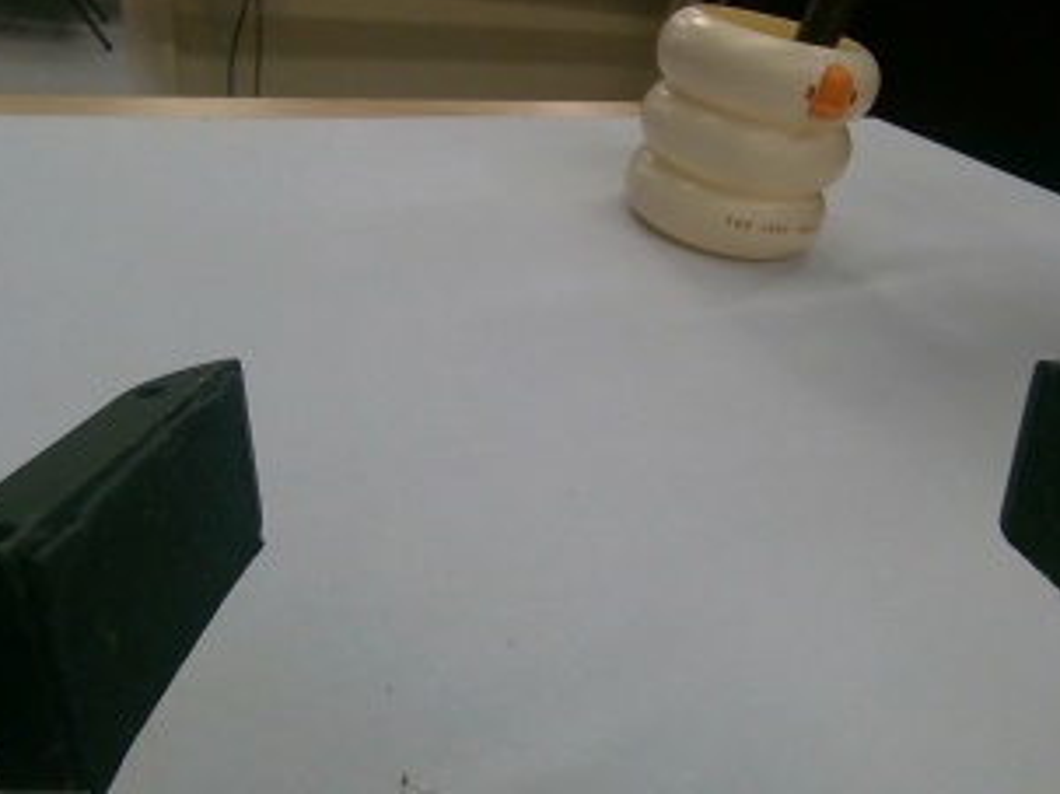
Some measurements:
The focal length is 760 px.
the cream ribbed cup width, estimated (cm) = 9.8
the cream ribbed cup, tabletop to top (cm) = 9.7
